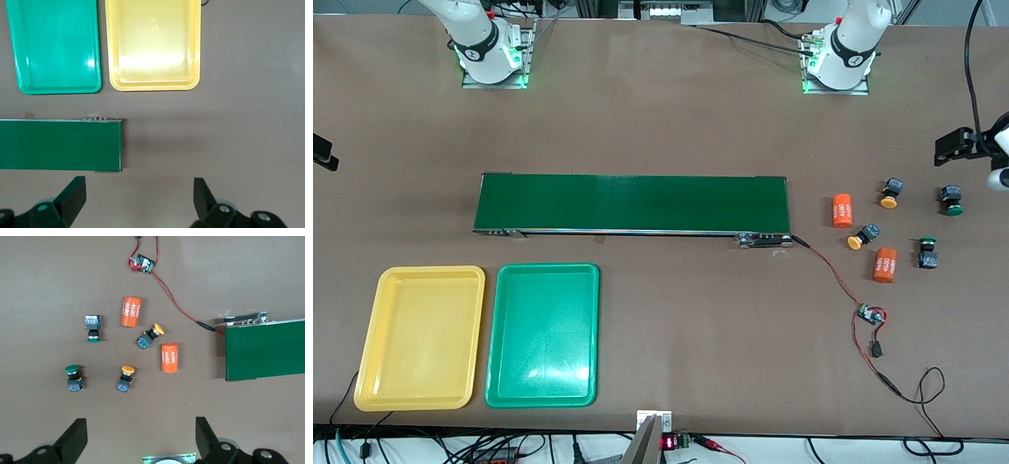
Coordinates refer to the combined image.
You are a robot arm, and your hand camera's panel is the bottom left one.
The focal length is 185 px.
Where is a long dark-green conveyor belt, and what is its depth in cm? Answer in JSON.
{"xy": [264, 350], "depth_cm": 48.3}
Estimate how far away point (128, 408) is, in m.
0.623
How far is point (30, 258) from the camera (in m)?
0.498
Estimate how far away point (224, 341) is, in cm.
55.2
